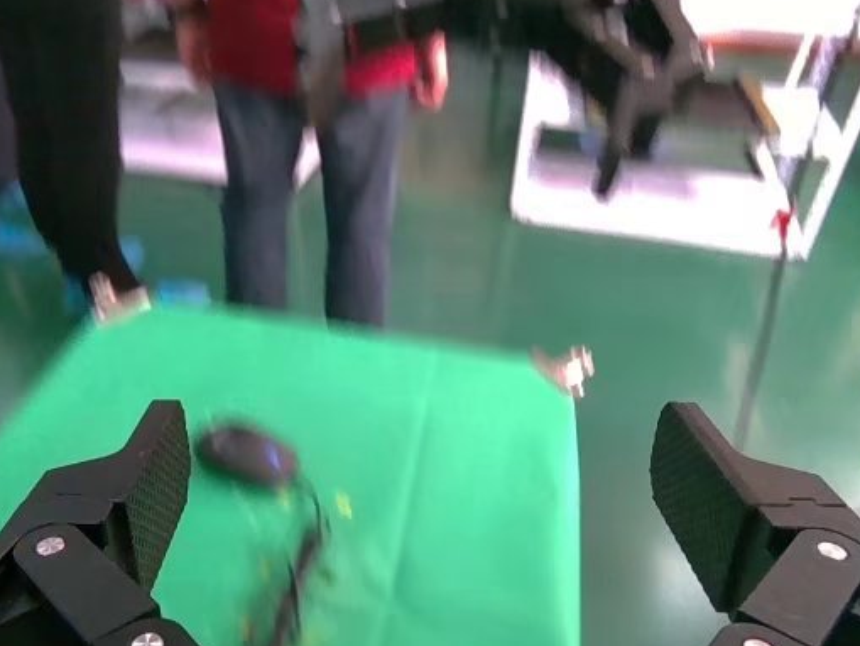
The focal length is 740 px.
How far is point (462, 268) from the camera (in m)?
2.35
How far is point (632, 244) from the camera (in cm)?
250.4
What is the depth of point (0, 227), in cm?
241.5
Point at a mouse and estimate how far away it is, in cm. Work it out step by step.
Location: (237, 447)
Edge pixels: (204, 436), (296, 473)
Apparent size = sqrt((296 - 204)**2 + (473 - 436)**2) = 99 px
Real size ~ 9.5 cm
Depth = focal length * real size / apparent size = 740 * 9.5 / 99 = 71.0 cm
